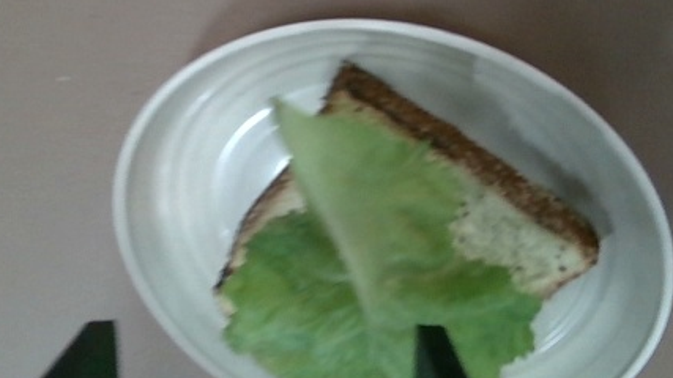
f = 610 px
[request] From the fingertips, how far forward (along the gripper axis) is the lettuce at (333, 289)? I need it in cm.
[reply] 4.7 centimeters.
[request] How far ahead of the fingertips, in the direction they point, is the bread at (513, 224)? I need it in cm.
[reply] 4.1 centimeters.
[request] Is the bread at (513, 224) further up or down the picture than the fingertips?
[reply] Up.
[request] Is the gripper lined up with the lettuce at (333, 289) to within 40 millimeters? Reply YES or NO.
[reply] YES.
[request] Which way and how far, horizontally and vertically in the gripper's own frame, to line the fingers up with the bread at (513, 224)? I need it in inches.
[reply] 3.1 inches to the right; 0.9 inches up.
